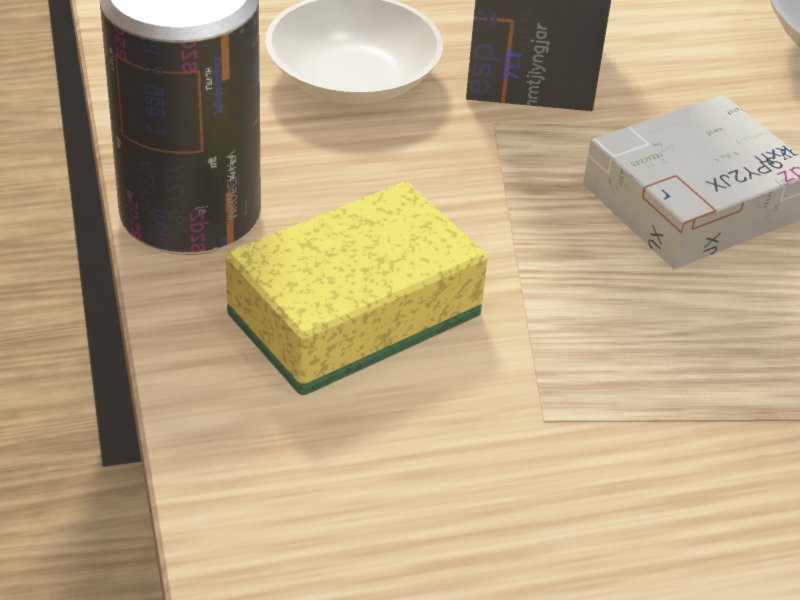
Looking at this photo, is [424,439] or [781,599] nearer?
[781,599]

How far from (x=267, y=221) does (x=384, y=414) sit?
0.438 feet

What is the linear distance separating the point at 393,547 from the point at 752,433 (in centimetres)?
16.3

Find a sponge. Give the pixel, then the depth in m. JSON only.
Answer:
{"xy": [354, 286], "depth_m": 0.644}

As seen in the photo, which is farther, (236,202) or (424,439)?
(236,202)

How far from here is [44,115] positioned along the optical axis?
194.5 cm

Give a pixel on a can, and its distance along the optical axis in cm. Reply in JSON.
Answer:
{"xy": [184, 120], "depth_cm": 65.2}

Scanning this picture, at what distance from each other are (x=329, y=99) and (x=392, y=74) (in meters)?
0.048

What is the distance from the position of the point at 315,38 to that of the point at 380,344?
238 millimetres

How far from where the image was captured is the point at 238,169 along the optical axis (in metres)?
0.683

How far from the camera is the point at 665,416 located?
0.647m

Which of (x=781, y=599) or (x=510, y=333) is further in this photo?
(x=510, y=333)

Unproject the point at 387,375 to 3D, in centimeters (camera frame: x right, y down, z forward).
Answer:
(-0.5, 3.2, 65.7)

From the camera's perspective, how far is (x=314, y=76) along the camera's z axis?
2.660ft

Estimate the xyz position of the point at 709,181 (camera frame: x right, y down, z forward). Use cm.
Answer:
(14.4, -5.5, 72.0)

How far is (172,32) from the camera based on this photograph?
0.625m

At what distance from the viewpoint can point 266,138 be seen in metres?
0.776

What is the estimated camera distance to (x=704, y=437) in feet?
2.101

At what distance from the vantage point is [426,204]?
2.252ft
